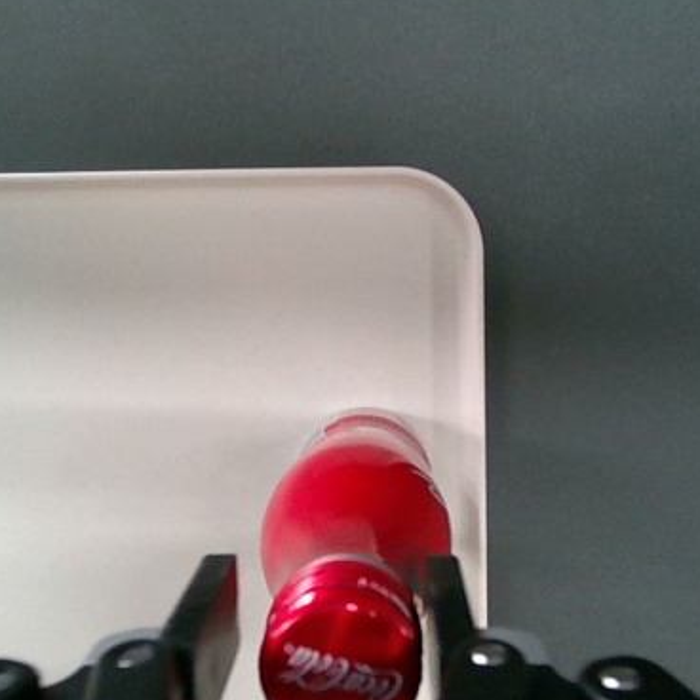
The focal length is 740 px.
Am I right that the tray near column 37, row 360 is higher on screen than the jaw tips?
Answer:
Yes.
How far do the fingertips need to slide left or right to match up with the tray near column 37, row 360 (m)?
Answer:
The horizontal offset in the image from the tool tip to the tray near column 37, row 360 is 0.127 m left.
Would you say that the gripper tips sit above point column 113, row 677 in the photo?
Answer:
Yes.
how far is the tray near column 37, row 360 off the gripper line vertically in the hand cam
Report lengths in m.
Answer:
In the gripper's frame, the tray near column 37, row 360's up/down displacement from the approach line is 0.026 m up.
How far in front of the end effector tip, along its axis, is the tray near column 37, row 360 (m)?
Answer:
Moving straight along its axis, the tool tip reaches the level of the tray near column 37, row 360 after 0.150 m.
